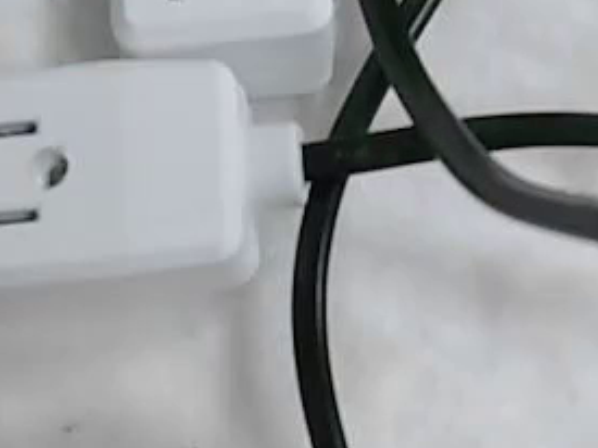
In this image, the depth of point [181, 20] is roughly sixteen centimetres.
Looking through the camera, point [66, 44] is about eighteen centimetres away.
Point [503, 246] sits sixteen centimetres from the camera.
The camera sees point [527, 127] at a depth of sixteen centimetres.
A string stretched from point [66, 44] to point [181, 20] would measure four centimetres.
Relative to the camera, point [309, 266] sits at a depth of sixteen centimetres.
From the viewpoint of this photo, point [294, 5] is sixteen centimetres away.
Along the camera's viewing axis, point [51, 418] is seventeen centimetres out.
